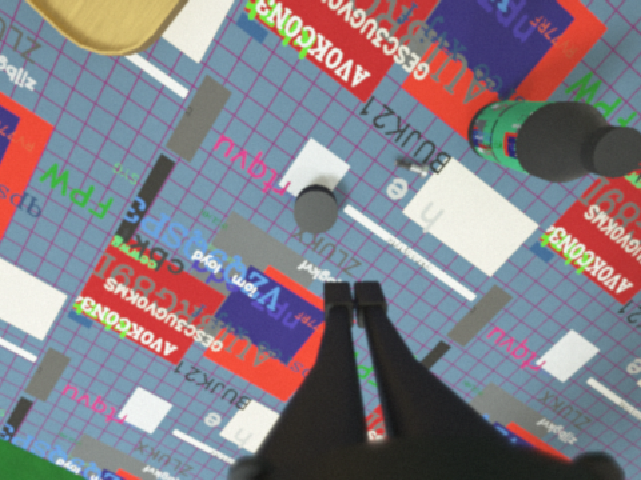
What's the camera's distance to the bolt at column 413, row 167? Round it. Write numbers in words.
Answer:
forty centimetres
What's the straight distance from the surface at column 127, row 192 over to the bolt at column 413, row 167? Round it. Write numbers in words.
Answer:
thirty centimetres
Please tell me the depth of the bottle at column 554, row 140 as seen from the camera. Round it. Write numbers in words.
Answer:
twenty-seven centimetres
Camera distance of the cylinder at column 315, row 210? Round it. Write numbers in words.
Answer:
thirty-nine centimetres
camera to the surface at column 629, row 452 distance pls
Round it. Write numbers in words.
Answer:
fifty-four centimetres
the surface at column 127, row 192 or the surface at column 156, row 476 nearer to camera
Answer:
the surface at column 127, row 192
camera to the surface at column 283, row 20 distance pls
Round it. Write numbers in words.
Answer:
thirty-seven centimetres
